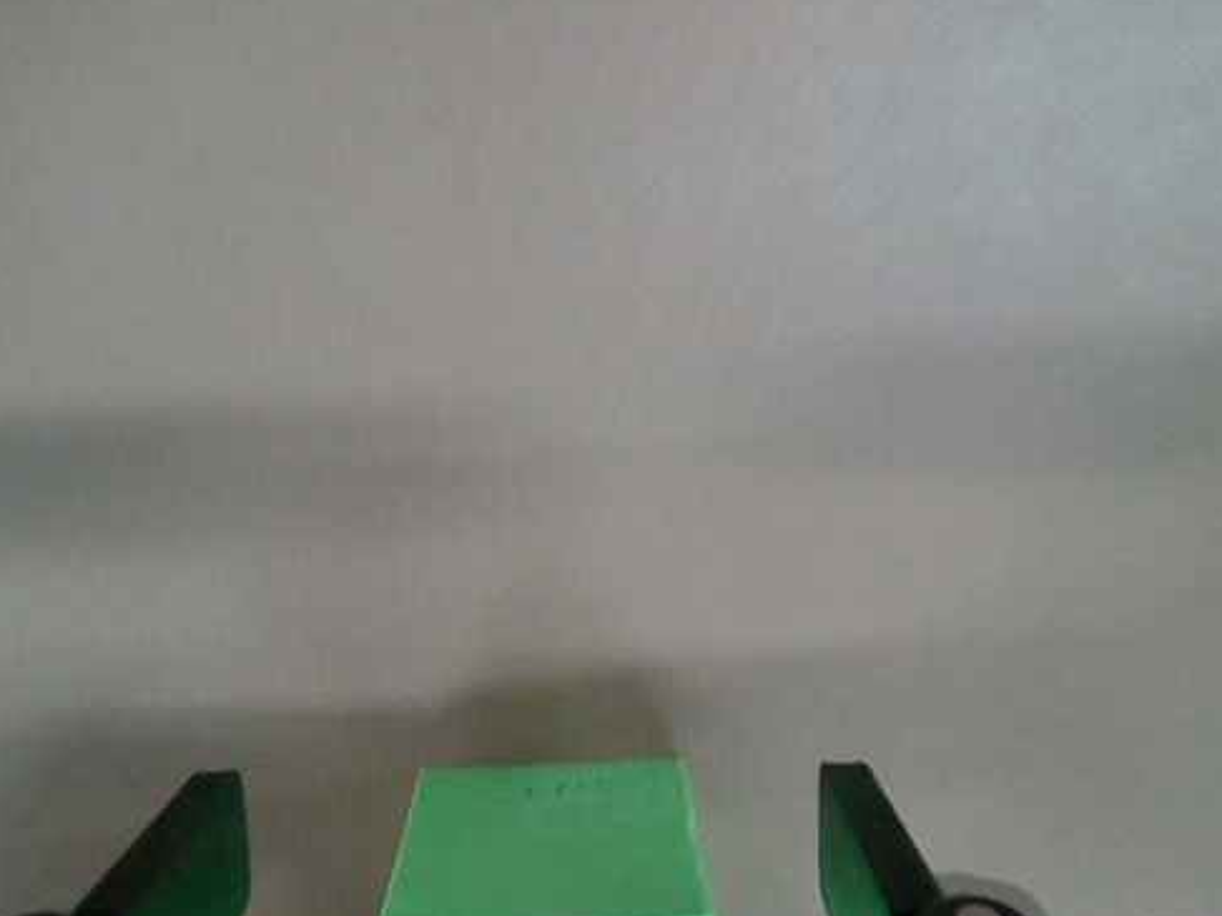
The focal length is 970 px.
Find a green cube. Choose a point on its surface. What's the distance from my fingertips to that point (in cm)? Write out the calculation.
Where the fingertips would meet: at (533, 784), depth ≈ 16.4 cm
Green cube: at (540, 894), depth ≈ 17.1 cm
Forward = object depth − fingertip depth = 17.1 − 16.4 = 0.7 cm
Right of the fingertips ≈ 0.1 cm
Down from the fingertips ≈ 2.2 cm
Straight-line distance = √(forward² + right² + down²) = √(0.7² + 0.1² + 2.2²) = 2.3 cm
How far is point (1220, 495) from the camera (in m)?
0.22
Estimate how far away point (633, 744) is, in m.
0.23
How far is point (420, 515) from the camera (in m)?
0.22
